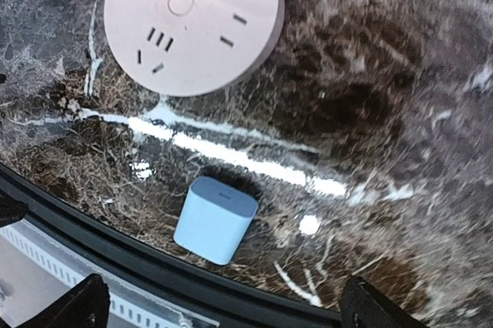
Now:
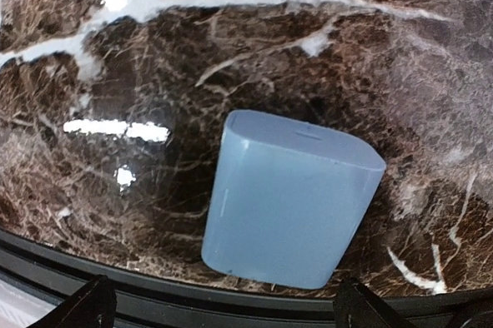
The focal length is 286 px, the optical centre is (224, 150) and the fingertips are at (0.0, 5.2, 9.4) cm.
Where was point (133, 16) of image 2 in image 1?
[164, 120]
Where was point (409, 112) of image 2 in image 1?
[287, 194]
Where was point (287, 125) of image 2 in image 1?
[219, 188]
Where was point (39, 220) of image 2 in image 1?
[92, 201]
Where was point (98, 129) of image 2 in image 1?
[139, 166]
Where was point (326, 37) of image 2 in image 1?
[247, 152]
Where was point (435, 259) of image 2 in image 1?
[307, 279]
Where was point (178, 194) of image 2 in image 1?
[171, 205]
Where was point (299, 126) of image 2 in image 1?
[225, 189]
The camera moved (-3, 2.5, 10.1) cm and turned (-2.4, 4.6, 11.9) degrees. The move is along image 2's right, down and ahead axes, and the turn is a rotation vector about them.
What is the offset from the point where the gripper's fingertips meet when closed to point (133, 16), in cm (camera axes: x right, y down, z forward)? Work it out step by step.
Same point in image 1: (164, 120)
Lens distortion: too large to triangulate
Estimated depth ≈ 8.0 cm
Right of the camera ≈ -2.8 cm
Down from the camera ≈ -4.2 cm
From the fingertips = (right, down, depth) - fingertips = (-2.8, -4.2, 8.0) - (0.0, 5.2, 9.4) = (-2.8, -9.4, -1.4) cm
Between the fingers? no
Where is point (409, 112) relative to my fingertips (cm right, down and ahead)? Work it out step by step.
Same point in image 1: (287, 194)
Lens distortion: too large to triangulate
Estimated depth ≈ 7.8 cm
Right of the camera ≈ 6.0 cm
Down from the camera ≈ -1.2 cm
From the fingertips = (right, down, depth) - fingertips = (6.0, -1.2, 7.8) - (0.0, 5.2, 9.4) = (6.0, -6.4, -1.6) cm
Between the fingers? no
